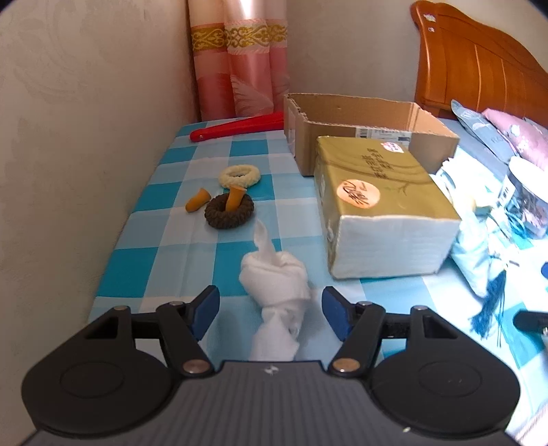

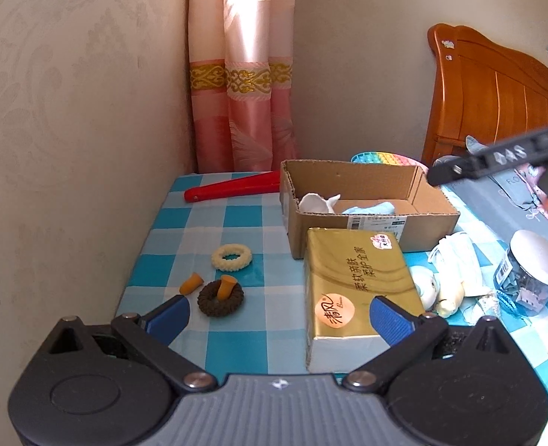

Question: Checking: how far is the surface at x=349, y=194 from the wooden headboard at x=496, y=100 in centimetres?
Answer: Roughly 116.5cm.

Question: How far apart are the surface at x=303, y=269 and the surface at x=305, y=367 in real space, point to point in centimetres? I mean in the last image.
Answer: About 12.2cm apart.

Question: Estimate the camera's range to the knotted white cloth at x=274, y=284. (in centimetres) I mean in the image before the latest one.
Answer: Roughly 13.8cm.

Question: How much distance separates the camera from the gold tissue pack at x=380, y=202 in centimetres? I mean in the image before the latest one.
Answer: The gold tissue pack at x=380, y=202 sits about 15.5cm away.

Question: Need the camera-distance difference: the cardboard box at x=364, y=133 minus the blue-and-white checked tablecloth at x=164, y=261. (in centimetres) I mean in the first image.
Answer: The cardboard box at x=364, y=133 sits 4.8cm further back.

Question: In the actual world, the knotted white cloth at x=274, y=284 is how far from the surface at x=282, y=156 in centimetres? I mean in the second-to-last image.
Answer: About 24.0cm.

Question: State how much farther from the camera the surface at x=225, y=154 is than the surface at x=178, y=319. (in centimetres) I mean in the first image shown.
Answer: 27.0cm.

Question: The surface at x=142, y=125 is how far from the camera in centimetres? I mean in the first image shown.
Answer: The camera is 29.1cm from the surface at x=142, y=125.

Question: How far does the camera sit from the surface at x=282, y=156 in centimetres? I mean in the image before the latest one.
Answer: Around 33.9cm.

